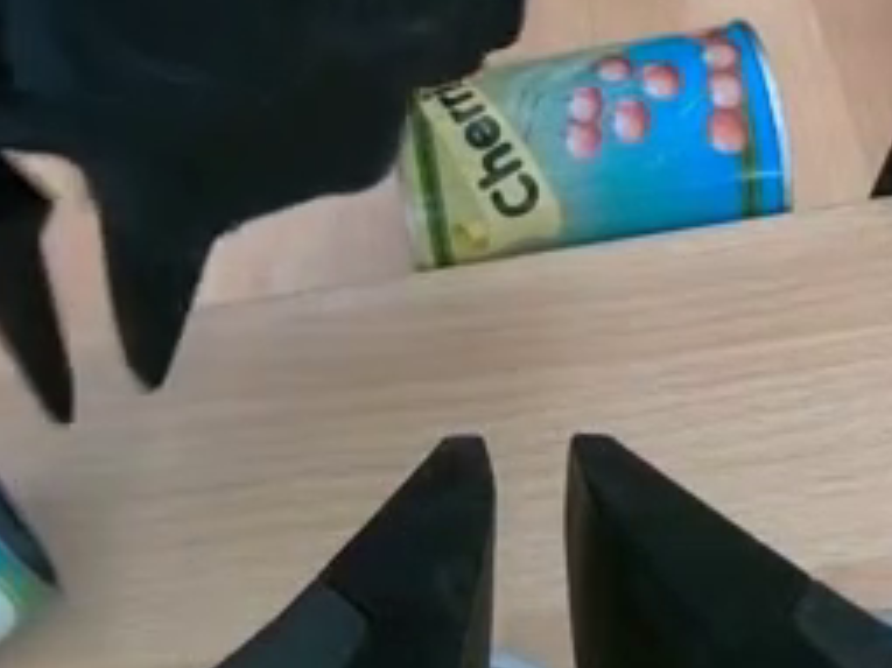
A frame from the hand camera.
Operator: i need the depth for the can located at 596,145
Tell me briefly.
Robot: 287 millimeters from the camera.
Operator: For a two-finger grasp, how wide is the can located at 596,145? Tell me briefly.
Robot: I'd estimate 50 millimeters.
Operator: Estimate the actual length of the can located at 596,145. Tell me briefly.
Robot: Looks like 96 millimeters.
